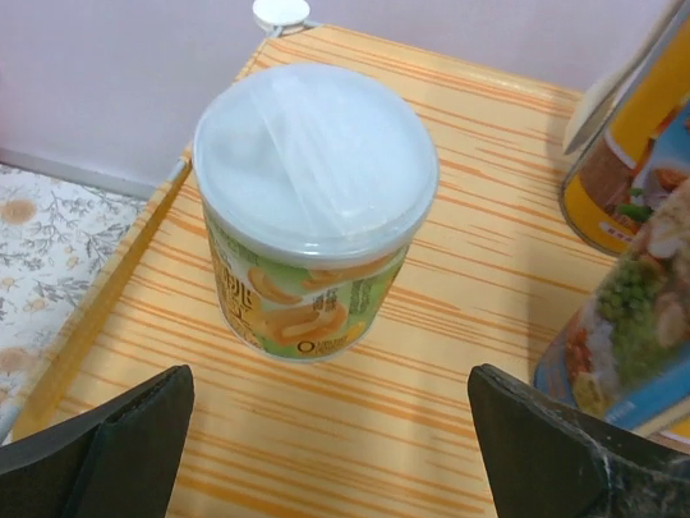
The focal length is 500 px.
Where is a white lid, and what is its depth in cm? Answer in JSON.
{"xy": [317, 163], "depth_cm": 14.8}
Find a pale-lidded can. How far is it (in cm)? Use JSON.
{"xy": [677, 109], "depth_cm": 19.0}
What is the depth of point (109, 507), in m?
0.096
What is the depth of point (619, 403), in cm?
15.6
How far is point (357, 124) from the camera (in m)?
0.156
